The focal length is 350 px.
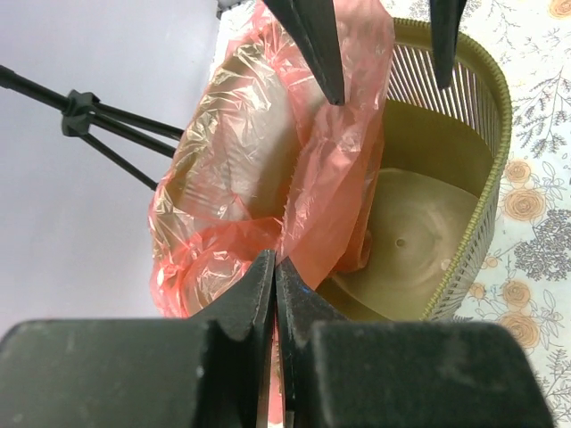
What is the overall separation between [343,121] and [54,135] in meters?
0.563

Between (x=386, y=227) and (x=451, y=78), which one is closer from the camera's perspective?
(x=451, y=78)

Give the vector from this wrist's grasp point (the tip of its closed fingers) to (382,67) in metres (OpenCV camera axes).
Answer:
(0.054, -0.093, 0.026)

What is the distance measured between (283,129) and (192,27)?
64.4 centimetres

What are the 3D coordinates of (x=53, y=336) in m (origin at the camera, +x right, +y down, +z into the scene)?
(-0.021, 0.011, 0.033)

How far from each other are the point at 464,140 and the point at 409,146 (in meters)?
0.100

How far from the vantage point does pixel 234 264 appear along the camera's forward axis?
0.842 feet

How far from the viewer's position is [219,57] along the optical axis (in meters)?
0.817

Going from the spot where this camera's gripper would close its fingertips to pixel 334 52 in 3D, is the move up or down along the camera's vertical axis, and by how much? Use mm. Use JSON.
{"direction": "up", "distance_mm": 96}

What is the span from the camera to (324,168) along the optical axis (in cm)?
16.0

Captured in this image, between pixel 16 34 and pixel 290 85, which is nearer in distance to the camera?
pixel 290 85

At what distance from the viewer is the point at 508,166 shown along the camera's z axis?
43.1cm

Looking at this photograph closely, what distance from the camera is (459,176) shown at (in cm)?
41.5

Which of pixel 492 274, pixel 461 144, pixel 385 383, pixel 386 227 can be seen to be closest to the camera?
pixel 385 383

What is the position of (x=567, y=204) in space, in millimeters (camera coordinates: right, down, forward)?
(327, -14, 390)

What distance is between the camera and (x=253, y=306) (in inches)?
3.41

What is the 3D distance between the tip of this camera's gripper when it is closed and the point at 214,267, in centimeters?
12.4

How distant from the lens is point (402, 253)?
480 millimetres

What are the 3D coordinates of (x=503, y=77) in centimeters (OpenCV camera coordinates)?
(11.7, -7.3, 17.9)

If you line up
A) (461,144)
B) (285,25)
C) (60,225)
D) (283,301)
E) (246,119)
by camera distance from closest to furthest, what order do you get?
(283,301) < (285,25) < (246,119) < (461,144) < (60,225)

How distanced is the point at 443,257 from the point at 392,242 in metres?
0.070

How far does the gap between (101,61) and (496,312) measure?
0.735 meters

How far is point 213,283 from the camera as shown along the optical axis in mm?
257

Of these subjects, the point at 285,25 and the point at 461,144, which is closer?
the point at 285,25

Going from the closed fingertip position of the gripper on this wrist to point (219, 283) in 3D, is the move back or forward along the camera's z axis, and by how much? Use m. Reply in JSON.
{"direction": "forward", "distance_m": 0.105}

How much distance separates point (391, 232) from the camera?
495mm

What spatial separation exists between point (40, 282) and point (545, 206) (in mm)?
705
